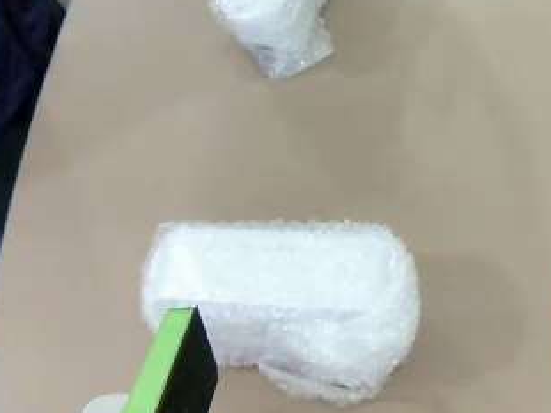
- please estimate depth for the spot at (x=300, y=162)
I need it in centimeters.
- 45.8 centimeters
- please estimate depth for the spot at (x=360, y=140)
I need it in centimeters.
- 45.6 centimeters
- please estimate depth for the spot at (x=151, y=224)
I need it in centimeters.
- 46.3 centimeters
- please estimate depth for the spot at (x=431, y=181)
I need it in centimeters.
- 43.3 centimeters
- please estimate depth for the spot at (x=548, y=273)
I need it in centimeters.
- 39.2 centimeters
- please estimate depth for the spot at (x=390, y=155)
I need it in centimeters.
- 44.7 centimeters
